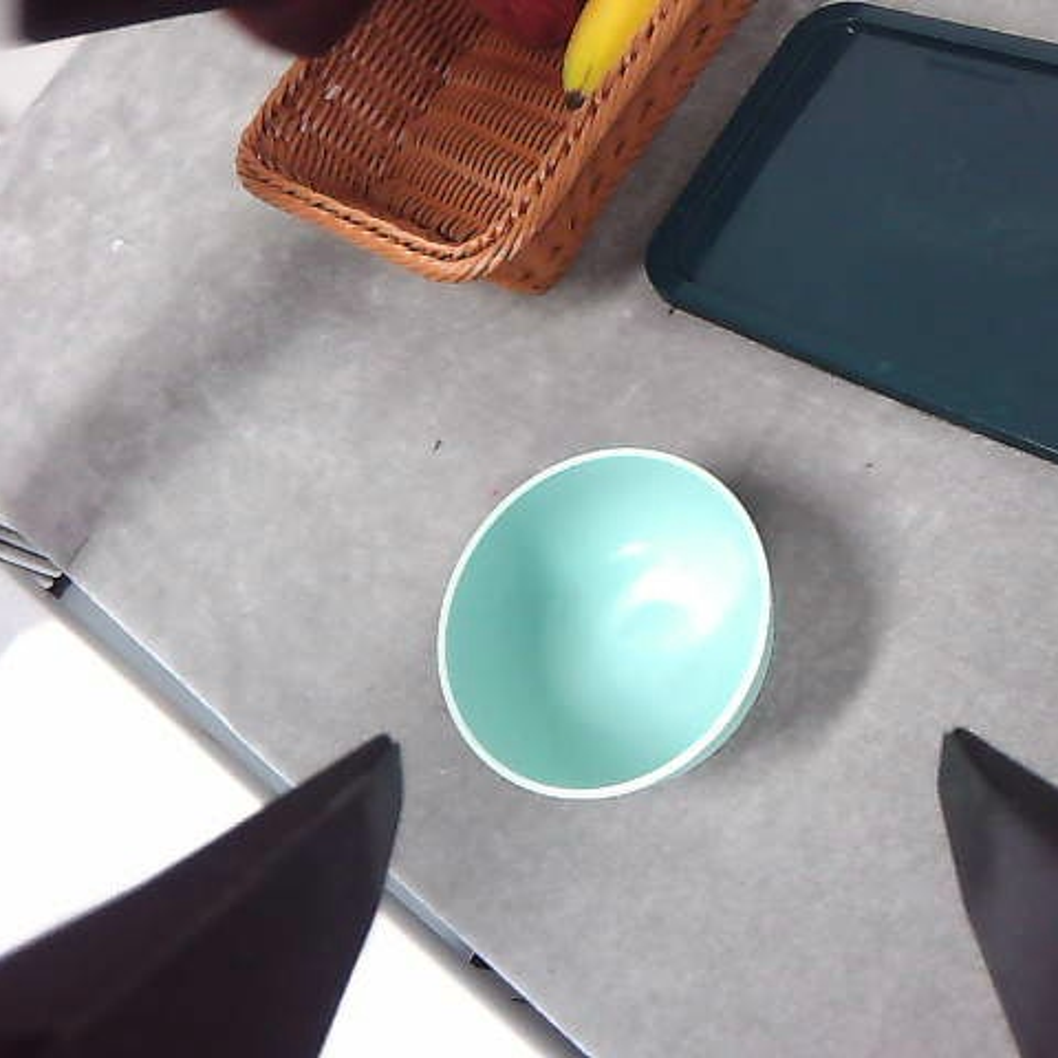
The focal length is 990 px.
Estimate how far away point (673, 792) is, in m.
0.356
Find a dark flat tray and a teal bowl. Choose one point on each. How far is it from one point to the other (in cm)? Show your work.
Dark flat tray: at (1028, 243), depth ≈ 38.0 cm
Teal bowl: at (605, 622), depth ≈ 38.5 cm
Offset across the image ≈ 21.7 cm
Depth offset = 38.5 - 38.0 = 0.5 cm
Total distance = √(offset across the image² + depth offset²) = √(21.7² + 0.5²) = 21.7 cm
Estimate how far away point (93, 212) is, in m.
0.625
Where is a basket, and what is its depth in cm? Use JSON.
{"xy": [466, 133], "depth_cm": 51.3}
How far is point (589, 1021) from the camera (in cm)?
33.6
